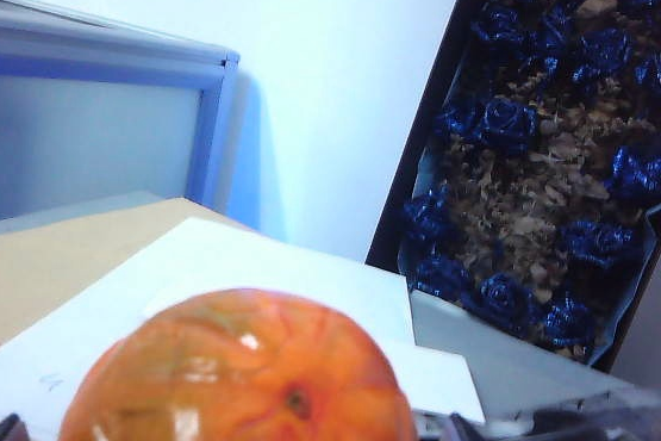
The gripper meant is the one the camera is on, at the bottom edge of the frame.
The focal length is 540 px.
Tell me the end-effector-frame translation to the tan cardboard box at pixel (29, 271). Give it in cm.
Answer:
Move the gripper 11.5 cm to the left, 7.6 cm down and 13.9 cm forward.
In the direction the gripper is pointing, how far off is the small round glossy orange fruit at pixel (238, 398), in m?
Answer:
Around 0.005 m forward.
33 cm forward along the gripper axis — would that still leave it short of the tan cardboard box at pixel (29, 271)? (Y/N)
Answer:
N
